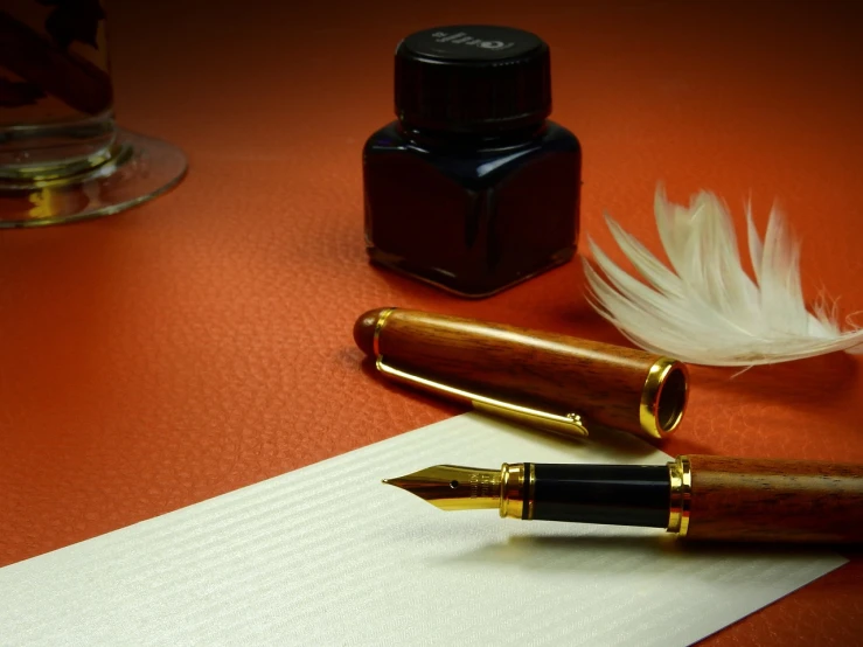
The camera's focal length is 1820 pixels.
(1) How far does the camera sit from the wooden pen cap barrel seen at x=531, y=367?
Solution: Around 0.338 metres.
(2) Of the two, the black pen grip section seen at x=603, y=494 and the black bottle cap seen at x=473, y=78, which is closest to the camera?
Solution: Closer: the black pen grip section
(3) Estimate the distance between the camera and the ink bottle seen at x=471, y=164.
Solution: Roughly 0.375 metres.
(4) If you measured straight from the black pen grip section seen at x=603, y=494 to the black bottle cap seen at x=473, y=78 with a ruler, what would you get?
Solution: roughly 0.107 metres
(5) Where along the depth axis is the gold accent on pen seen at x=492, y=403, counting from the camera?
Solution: That's 0.342 metres.
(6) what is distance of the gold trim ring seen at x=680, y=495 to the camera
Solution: 0.298 metres from the camera.
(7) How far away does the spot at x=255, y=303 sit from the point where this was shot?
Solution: Looks like 0.391 metres.
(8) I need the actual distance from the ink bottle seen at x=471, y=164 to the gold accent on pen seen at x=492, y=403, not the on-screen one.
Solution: Around 0.058 metres.
